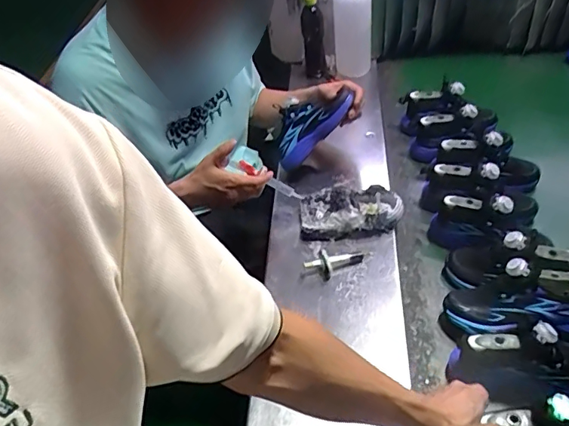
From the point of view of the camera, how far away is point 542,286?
72.5 cm

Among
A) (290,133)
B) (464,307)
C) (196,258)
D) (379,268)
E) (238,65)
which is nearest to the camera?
(196,258)

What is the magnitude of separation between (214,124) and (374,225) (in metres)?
0.439

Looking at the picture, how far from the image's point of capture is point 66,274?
23.4 cm

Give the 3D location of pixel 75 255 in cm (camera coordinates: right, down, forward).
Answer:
(-9.9, 2.0, 23.4)

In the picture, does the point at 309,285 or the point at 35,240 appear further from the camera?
the point at 309,285

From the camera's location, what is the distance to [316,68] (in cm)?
135.0

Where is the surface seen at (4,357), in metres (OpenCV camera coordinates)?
(-0.125, 0.065, 0.224)

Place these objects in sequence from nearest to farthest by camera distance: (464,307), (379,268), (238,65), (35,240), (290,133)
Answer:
(35,240), (464,307), (379,268), (290,133), (238,65)

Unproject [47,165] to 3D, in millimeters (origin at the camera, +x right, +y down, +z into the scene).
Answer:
(-104, -21, 218)

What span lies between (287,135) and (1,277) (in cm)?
83.6

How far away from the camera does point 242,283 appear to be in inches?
14.42

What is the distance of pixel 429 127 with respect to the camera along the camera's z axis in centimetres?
105.2

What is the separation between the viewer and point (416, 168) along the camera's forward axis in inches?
40.15

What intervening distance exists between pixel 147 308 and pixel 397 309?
1.935ft

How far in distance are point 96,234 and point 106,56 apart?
0.711m

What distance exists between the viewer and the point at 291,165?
1079 mm

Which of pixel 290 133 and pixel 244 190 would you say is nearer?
pixel 244 190

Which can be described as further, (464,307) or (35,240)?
(464,307)

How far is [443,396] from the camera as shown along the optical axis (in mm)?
560

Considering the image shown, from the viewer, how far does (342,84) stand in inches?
39.98

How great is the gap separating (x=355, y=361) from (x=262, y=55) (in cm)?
114.2

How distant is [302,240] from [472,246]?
1.029 ft
